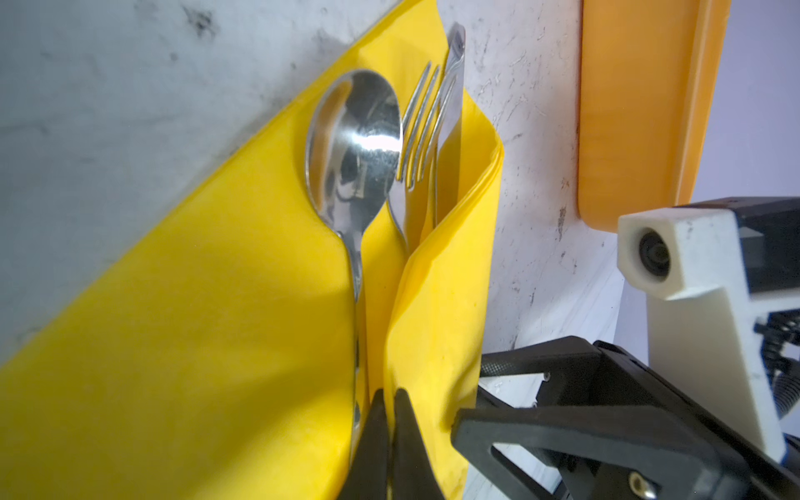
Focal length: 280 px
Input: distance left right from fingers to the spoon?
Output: 1.0 cm to the left
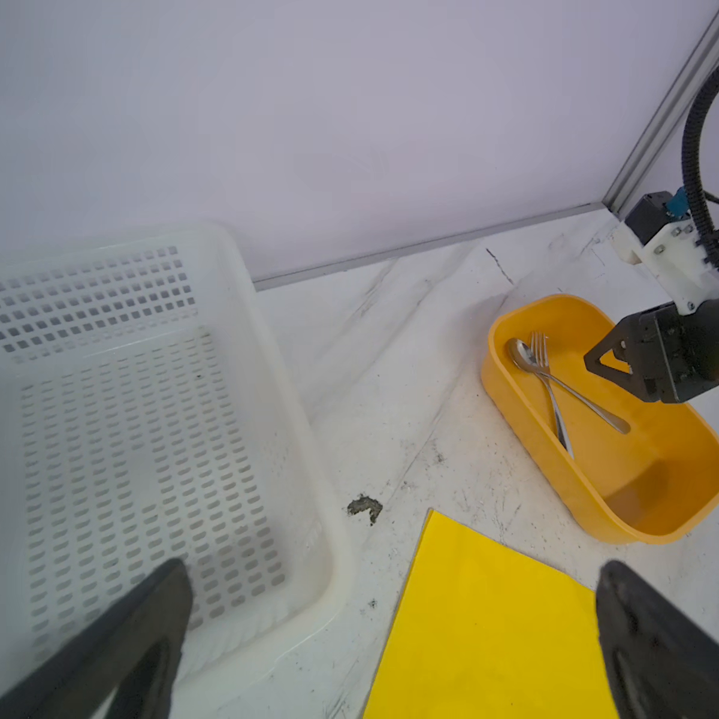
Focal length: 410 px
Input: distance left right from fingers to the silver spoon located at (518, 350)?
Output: 14.9 cm to the right
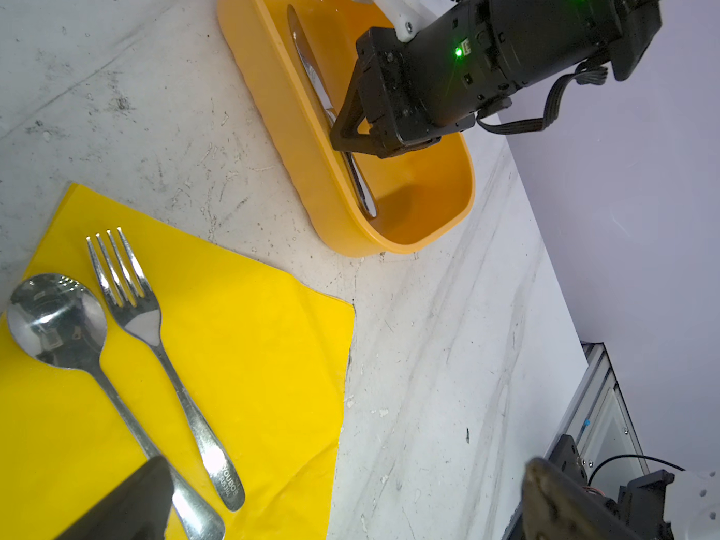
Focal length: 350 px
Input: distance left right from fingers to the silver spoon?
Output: 13.9 cm to the left
